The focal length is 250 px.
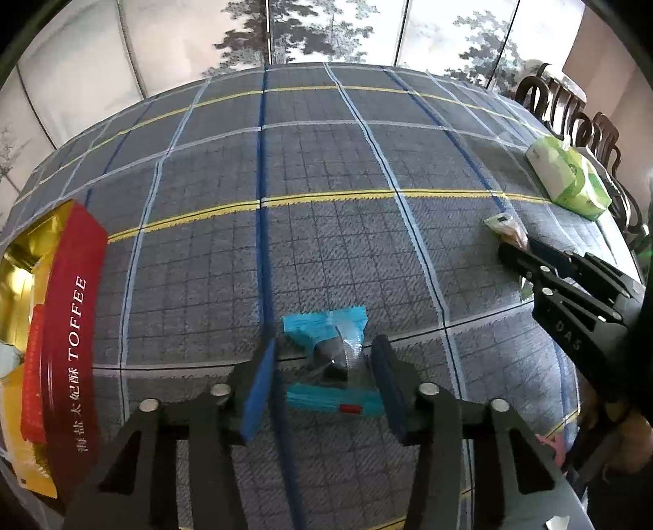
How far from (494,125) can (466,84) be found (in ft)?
0.71

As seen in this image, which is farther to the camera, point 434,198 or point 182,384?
point 434,198

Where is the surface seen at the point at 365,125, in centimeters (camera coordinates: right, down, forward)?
(4.2, -16.1, 22.9)

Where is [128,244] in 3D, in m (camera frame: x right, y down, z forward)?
(-0.158, -0.027, 0.156)

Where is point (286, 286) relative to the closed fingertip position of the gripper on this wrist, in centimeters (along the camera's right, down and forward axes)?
(-2.3, -2.9, 1.6)

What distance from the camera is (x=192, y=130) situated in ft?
0.73

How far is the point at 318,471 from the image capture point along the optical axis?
10.2 centimetres

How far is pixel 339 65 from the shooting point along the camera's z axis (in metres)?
0.33

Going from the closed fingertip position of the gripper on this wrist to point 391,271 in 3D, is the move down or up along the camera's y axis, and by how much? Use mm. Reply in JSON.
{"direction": "up", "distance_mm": 39}

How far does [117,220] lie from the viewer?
166mm

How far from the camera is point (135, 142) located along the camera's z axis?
0.730 ft

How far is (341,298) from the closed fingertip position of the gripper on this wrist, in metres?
0.03

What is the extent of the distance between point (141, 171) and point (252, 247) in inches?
6.86

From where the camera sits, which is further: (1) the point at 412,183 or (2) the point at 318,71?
(2) the point at 318,71

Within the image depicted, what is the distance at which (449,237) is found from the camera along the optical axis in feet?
0.56

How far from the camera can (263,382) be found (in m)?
0.09

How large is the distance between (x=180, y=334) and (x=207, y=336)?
19 millimetres

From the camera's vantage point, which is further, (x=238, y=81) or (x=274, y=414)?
(x=238, y=81)

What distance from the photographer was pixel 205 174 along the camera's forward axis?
18.8 cm

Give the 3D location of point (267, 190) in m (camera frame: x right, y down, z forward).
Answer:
(-0.044, -0.066, 0.180)

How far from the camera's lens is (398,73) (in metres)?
0.33

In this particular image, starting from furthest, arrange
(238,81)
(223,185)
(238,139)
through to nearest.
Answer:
(238,81) > (238,139) > (223,185)

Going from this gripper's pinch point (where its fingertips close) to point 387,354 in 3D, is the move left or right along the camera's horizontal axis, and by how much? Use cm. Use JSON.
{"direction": "right", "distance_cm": 2.5}

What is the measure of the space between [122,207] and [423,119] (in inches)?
13.68

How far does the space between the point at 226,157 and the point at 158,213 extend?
0.08 meters

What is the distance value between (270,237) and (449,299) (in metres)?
0.12

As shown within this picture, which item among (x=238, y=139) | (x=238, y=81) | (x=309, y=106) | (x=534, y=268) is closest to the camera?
(x=534, y=268)
